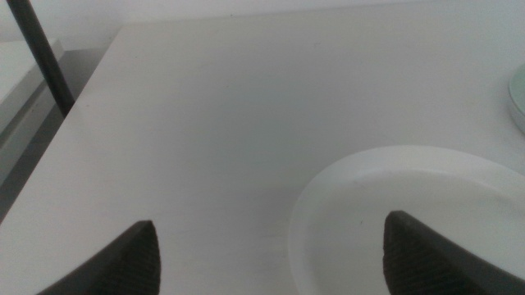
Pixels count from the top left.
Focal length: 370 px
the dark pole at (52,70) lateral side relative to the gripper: left
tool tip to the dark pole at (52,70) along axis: 11.5 inches
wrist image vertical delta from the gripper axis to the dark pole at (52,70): up 0.3 inches
